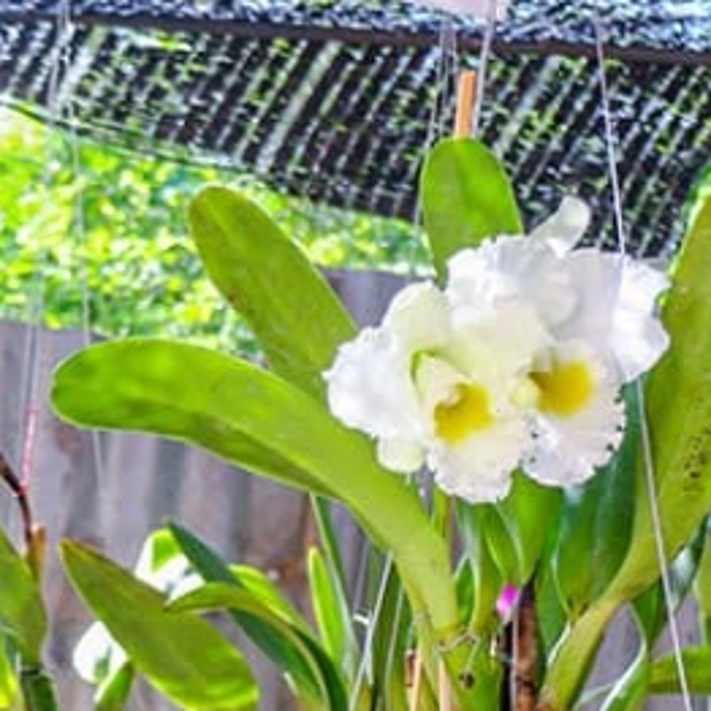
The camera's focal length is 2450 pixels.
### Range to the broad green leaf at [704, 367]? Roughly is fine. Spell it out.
one hundred sixteen centimetres

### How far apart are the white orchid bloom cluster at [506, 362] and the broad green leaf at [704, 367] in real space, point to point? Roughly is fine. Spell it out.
thirteen centimetres

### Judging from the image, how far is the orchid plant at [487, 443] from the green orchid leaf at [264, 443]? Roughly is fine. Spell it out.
eleven centimetres

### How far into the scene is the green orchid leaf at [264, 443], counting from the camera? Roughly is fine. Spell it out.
one hundred twelve centimetres

